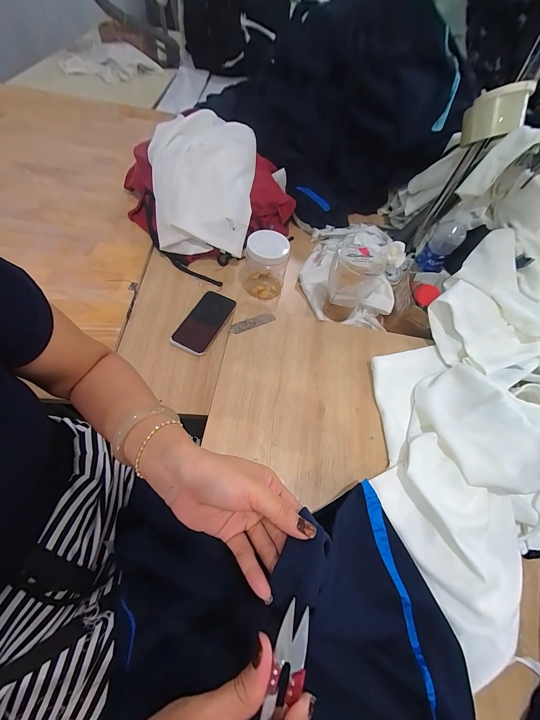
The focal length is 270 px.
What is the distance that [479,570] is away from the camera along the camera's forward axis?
0.340 metres

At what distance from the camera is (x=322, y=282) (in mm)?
665

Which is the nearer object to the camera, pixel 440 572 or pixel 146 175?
pixel 440 572

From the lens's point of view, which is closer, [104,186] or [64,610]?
[64,610]

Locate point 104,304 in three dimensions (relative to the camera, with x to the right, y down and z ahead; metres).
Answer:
(-0.347, -0.115, 0.559)

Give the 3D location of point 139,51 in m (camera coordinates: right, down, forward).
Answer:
(-0.550, -1.295, 1.122)

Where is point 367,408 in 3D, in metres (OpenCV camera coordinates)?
(0.178, 0.089, 0.488)

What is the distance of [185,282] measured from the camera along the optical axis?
0.627 m

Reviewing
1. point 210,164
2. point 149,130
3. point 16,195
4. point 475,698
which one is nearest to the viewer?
point 475,698

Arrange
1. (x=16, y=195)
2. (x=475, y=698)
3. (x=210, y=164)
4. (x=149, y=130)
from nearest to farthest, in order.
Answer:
(x=475, y=698)
(x=210, y=164)
(x=16, y=195)
(x=149, y=130)

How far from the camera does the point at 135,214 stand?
691 millimetres

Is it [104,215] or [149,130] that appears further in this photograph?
[149,130]

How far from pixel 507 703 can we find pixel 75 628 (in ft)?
1.732

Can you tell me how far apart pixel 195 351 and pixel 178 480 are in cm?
34.3

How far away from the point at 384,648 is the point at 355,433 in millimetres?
258

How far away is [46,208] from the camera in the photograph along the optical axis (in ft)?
2.193

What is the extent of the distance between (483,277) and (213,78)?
4.853 ft

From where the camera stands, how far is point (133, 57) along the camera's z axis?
42.87 inches

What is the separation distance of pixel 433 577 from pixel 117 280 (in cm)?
77.2

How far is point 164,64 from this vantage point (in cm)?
117.4

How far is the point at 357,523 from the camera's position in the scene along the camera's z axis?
0.351 m

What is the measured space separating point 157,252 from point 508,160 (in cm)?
75.2

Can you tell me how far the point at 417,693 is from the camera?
0.297 metres
